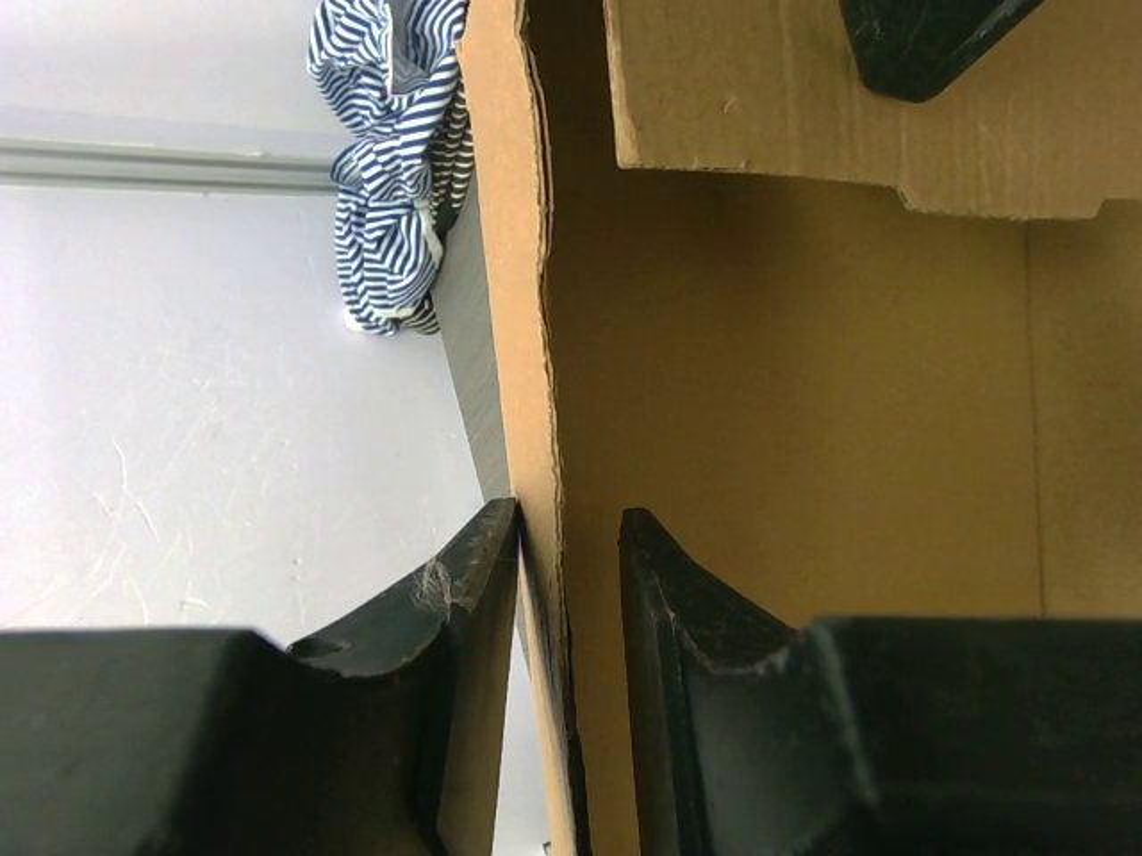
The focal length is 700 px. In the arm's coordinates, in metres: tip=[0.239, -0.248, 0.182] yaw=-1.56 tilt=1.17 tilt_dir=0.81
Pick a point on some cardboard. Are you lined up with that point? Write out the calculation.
Cardboard: at (875, 402)
Where the gripper would land if lowered straight down: (687, 489)
Error right in the image ≈ 0.009 m
Error up in the image ≈ 0.019 m
Image right, in the arm's axes = (cos(yaw), sin(yaw)) = (cos(-1.56), sin(-1.56)) = (0.011, -1.000)
Image up, in the arm's axes = (-sin(yaw), cos(yaw)) = (1.000, 0.011)
Move = error right × image right + error up × image up = 0.009 × (0.011, -1.000) + 0.019 × (1.000, 0.011) = (0.019, -0.009) m
New position = tip + move = (0.239, -0.248) + (0.019, -0.009) = (0.258, -0.257) m
Distance to move = √(0.019² + (-0.009)²) = 0.021 m
Lined up (within 0.02 m)? 0.021 ≥ 0.02, so no
